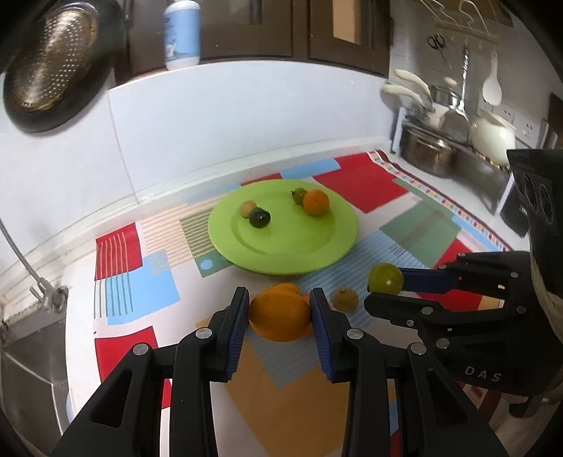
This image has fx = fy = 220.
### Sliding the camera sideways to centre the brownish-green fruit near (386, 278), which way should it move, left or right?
Right.

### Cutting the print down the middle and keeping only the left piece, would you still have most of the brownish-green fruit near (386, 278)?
No.

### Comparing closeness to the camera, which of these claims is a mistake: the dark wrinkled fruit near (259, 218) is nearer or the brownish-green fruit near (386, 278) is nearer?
The dark wrinkled fruit is nearer.

